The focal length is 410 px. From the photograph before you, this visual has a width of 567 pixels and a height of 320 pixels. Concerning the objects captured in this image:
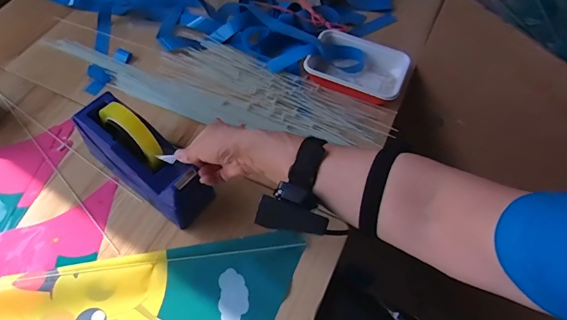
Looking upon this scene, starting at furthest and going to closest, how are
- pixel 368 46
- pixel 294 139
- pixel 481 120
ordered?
pixel 368 46 > pixel 481 120 > pixel 294 139

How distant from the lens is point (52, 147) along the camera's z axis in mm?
644

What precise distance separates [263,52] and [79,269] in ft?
1.552

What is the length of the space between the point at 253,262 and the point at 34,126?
42.4 centimetres

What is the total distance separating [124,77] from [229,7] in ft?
0.805

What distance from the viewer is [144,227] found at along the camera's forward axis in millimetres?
587

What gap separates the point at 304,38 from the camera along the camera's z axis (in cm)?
73.4

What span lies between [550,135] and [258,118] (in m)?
0.439

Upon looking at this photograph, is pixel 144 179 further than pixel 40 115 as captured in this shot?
No

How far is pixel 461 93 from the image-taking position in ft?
2.186

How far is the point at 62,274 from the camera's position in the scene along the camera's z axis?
53.5 centimetres

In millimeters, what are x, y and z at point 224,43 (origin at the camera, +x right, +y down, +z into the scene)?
(-111, -219, 772)

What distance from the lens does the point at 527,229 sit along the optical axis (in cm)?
25.5

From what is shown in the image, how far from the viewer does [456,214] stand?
0.313 metres

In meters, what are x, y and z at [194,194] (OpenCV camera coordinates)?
(-0.114, 0.045, 0.527)

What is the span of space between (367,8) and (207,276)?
0.632 metres

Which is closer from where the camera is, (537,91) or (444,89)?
(537,91)

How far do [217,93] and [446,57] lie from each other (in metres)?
0.381

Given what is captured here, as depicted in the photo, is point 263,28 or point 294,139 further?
point 263,28

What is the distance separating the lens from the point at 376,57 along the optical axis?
2.490 ft

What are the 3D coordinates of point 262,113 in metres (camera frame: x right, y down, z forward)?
(-0.036, -0.078, 0.698)

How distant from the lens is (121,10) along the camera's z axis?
804 mm

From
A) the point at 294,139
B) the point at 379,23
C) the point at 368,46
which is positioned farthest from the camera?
the point at 379,23
